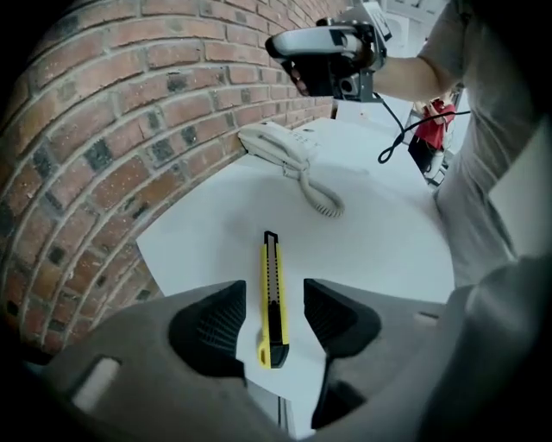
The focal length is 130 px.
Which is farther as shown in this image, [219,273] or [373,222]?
[373,222]

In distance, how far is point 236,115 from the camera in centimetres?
29.3

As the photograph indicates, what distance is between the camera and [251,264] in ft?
0.57

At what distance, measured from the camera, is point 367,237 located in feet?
0.63

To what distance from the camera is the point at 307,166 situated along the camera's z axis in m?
0.29

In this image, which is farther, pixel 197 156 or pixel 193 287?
pixel 197 156

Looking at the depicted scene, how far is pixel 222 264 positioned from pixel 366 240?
0.23 meters

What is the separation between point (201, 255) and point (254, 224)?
0.319 feet

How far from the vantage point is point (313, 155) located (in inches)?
12.42

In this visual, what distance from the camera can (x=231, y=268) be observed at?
172 mm

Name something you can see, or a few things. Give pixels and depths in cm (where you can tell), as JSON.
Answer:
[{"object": "white telephone", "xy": [271, 142], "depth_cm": 29.5}, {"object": "white table", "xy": [389, 251], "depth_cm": 17.3}, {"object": "brick wall", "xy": [129, 104]}]

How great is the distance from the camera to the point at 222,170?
330 millimetres

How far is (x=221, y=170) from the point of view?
330 mm

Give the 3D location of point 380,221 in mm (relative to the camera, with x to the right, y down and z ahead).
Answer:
(200, 2, 210)

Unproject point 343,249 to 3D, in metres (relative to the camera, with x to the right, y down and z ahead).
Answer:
(0.103, 0.045, 0.182)

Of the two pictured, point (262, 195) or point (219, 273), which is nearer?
point (219, 273)

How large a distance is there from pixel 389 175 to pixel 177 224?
55.3cm

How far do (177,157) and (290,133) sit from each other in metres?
0.31
